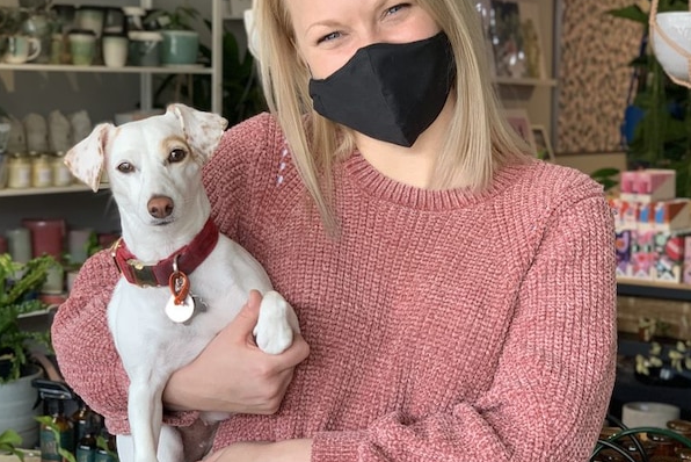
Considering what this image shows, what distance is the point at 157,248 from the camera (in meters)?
1.41

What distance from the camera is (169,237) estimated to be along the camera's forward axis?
141 cm

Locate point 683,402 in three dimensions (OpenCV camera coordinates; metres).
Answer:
(1.11, 0.56, 4.12)

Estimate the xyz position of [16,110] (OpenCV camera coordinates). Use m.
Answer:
(-1.34, -0.49, 5.14)

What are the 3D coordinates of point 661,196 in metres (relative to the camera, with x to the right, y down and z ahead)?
(1.07, -0.12, 4.25)

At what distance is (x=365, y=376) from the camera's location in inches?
57.4

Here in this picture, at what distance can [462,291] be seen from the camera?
142 centimetres

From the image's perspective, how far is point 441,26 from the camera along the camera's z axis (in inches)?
57.1

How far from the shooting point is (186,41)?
5234mm

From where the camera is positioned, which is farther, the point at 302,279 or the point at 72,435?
the point at 72,435

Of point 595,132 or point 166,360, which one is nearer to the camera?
point 166,360

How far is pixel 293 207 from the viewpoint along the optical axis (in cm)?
155

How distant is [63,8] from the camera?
4.89 m

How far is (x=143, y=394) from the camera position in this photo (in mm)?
1428

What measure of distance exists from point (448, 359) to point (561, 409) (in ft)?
0.54

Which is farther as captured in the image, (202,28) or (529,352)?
(202,28)

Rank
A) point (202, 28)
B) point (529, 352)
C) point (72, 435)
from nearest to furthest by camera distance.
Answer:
1. point (529, 352)
2. point (72, 435)
3. point (202, 28)

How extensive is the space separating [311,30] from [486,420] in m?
0.49

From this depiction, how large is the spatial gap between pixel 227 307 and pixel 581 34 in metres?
6.92

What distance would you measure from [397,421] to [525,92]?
6.11 m

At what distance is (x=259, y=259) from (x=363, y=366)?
0.20m

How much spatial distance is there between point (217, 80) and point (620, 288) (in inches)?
81.0

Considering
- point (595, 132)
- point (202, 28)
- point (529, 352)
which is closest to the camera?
point (529, 352)
